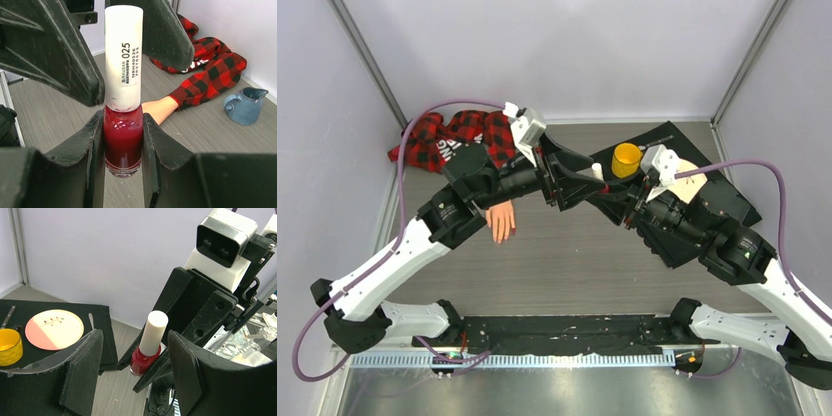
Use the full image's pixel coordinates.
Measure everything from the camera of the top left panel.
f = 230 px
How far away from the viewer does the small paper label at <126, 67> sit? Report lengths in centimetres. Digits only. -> 9.2
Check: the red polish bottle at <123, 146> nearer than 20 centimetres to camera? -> yes
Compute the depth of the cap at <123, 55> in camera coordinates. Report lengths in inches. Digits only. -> 3.5
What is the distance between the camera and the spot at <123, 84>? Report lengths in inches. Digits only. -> 3.8
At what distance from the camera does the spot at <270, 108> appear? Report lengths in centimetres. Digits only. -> 71.2
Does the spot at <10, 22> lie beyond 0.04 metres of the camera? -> yes
